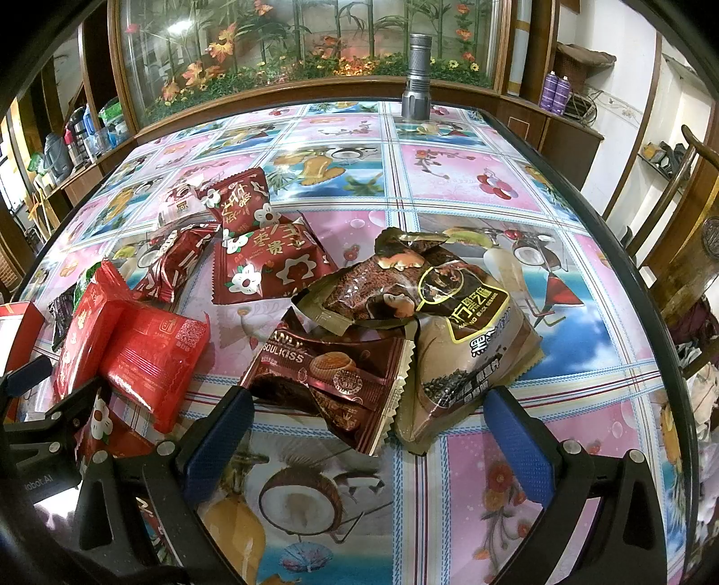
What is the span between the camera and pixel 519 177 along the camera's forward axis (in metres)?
0.24

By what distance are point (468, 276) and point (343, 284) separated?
5.4 centimetres

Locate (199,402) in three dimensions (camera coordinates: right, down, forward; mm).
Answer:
(-80, 44, 109)

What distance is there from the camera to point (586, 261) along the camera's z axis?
0.17 m

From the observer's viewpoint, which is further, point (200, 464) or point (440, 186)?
point (440, 186)

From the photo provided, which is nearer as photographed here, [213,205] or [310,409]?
[310,409]

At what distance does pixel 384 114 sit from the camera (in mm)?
373

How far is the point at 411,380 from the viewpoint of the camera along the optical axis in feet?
0.33

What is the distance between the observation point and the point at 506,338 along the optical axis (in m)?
0.10

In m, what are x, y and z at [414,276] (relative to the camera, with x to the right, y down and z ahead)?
(0.018, -0.012, 0.102)

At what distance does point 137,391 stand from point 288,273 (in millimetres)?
100

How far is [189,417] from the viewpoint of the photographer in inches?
4.10

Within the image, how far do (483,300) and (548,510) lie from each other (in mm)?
76

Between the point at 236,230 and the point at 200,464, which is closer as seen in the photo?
the point at 200,464

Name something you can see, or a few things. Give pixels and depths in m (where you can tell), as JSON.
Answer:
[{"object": "brown Soulkiss packet", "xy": [333, 374], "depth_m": 0.098}, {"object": "black sesame bag", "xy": [459, 333], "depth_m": 0.098}, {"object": "wooden chair", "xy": [674, 216]}, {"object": "grey flashlight", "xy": [417, 77], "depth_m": 0.304}]

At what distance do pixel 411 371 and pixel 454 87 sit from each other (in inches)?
50.91

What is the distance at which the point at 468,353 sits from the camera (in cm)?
9.2

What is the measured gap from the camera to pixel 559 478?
2.01 inches
